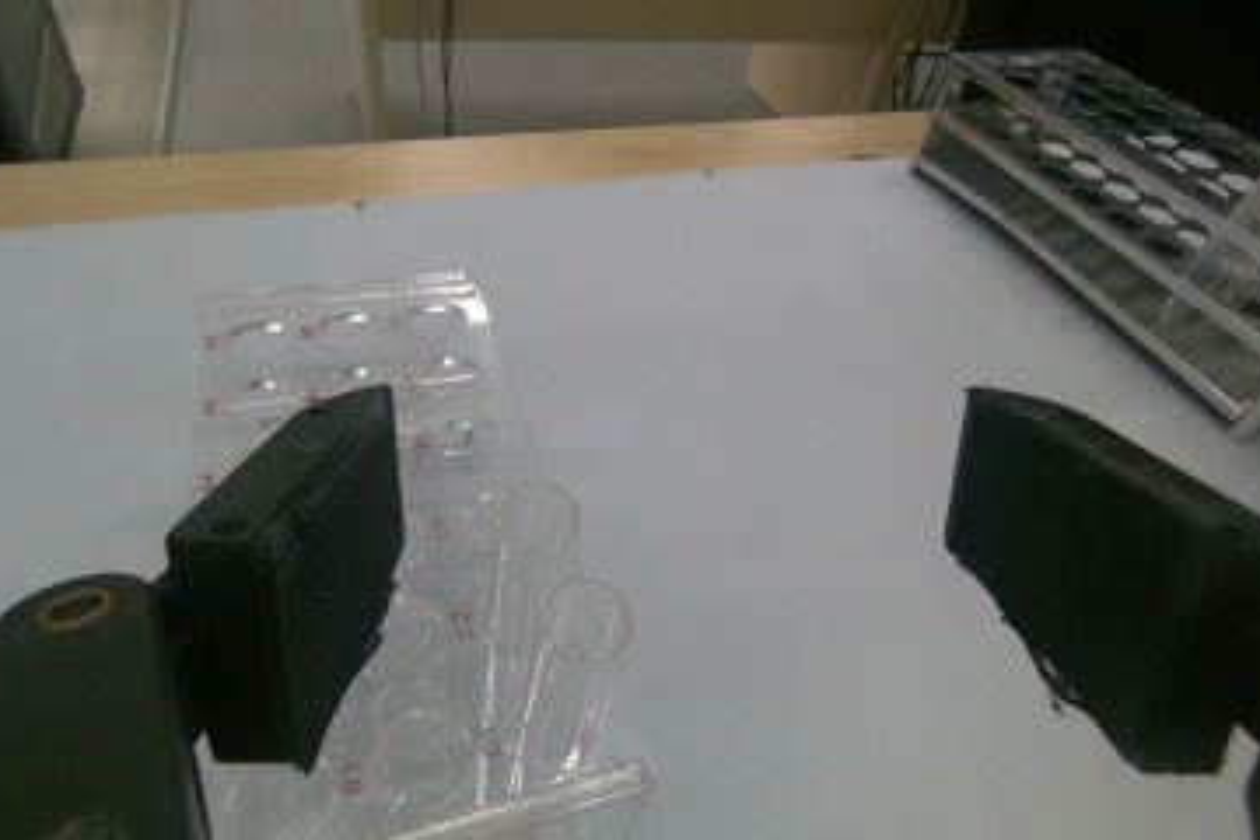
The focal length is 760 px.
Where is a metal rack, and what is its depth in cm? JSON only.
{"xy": [1132, 208], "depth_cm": 38.1}
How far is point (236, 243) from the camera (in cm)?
34.8
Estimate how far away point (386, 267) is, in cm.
34.9
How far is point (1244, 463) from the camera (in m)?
0.322
